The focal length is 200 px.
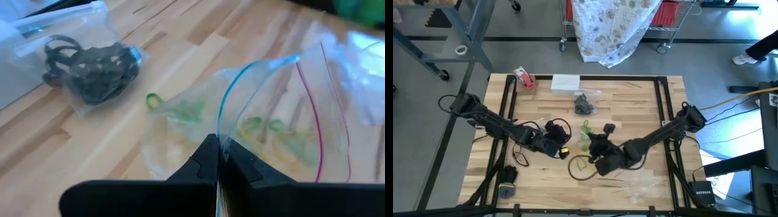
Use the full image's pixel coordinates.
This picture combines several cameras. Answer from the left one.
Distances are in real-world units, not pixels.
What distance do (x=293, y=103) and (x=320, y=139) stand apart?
6.4cm

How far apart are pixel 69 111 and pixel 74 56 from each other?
0.077 meters

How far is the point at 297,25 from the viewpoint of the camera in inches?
16.30

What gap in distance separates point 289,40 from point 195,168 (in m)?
0.401

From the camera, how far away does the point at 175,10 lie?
0.424m

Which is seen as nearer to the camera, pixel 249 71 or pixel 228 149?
pixel 228 149

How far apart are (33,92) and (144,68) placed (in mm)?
164

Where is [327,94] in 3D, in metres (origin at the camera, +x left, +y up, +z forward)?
(-0.214, 0.026, 0.312)

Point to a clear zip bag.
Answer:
(283, 115)

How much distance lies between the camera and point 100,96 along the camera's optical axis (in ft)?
0.810

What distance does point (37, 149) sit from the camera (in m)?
0.238

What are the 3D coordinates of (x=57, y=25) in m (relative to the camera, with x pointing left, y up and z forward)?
(0.194, 0.120, 0.273)

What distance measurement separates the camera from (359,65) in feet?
1.150

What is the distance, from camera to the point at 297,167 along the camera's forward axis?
0.797 ft

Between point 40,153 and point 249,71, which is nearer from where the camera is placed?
point 40,153

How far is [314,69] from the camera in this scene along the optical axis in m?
0.344

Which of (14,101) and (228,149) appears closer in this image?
(228,149)

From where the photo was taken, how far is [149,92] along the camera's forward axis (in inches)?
11.65
